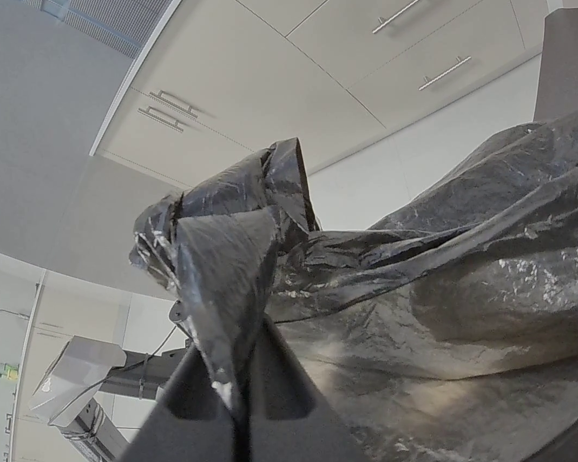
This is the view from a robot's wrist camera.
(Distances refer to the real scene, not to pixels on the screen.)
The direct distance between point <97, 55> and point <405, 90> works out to 1248 mm.
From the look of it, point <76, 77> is 808 mm from the camera.
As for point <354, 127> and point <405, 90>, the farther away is point <354, 127>.
